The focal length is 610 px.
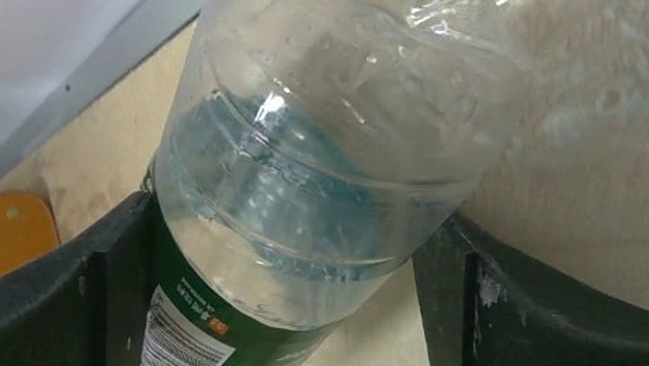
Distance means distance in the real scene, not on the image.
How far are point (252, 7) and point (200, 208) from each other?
42 mm

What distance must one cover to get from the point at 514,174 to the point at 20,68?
24.6 centimetres

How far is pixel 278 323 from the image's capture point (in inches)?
5.00

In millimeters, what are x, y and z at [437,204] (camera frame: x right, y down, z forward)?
(24, 4, 131)

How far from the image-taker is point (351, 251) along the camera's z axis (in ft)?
0.40

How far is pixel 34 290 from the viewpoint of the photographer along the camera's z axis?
85mm

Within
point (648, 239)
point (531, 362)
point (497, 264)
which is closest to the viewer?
point (531, 362)

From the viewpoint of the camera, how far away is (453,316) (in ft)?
0.38

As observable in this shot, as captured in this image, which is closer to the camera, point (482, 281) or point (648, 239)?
point (482, 281)

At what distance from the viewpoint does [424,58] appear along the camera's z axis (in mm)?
123

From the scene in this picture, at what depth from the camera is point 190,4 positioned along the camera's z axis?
0.21m

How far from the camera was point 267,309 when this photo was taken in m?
0.12

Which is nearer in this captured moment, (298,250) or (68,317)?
(68,317)

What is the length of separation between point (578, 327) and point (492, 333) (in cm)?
2.5

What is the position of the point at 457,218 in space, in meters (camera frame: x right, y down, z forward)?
(0.026, 0.007, 0.124)

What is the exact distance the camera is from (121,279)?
4.37 inches

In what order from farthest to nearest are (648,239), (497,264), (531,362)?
(648,239)
(497,264)
(531,362)

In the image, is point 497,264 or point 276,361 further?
point 276,361

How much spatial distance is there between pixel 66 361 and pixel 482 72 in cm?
9.5

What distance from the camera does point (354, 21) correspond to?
12.0 cm

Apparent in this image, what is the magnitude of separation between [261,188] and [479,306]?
0.145 feet

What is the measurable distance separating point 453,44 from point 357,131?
0.098 feet

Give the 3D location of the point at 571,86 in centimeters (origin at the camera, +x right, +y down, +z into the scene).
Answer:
(5.0, -2.0, 12.4)
